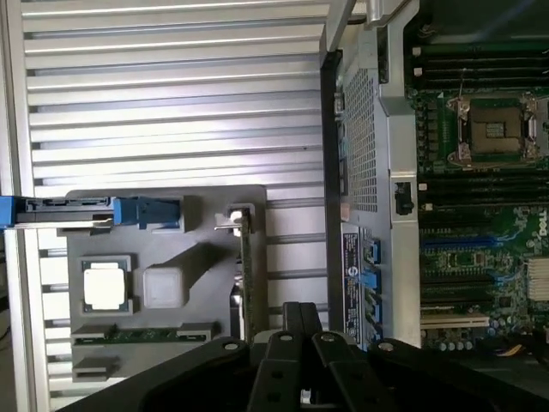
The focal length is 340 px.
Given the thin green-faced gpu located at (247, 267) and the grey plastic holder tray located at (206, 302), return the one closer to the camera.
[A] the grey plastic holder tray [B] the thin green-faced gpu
[B] the thin green-faced gpu
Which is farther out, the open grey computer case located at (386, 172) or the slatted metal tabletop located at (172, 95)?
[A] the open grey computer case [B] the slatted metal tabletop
[B] the slatted metal tabletop
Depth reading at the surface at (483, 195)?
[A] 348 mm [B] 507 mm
[A] 348 mm
